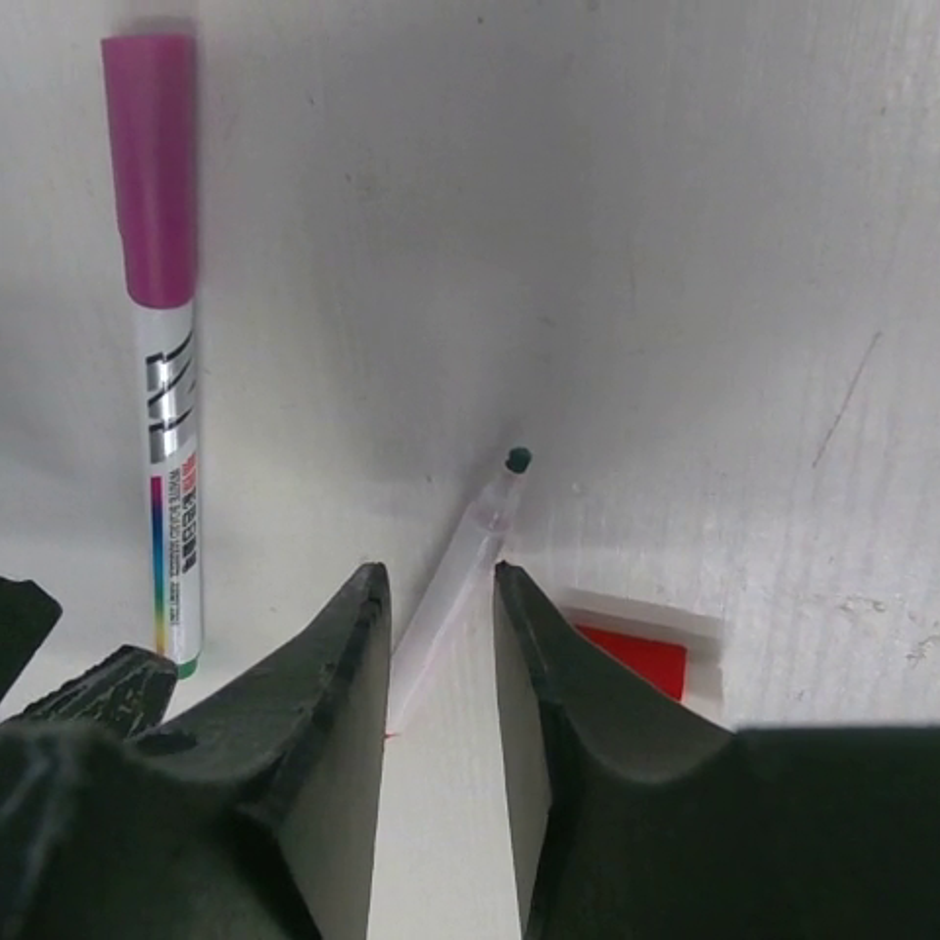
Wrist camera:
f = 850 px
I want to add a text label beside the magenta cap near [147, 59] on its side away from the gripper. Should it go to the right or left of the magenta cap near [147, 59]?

Left

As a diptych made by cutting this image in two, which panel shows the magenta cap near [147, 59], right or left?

Left

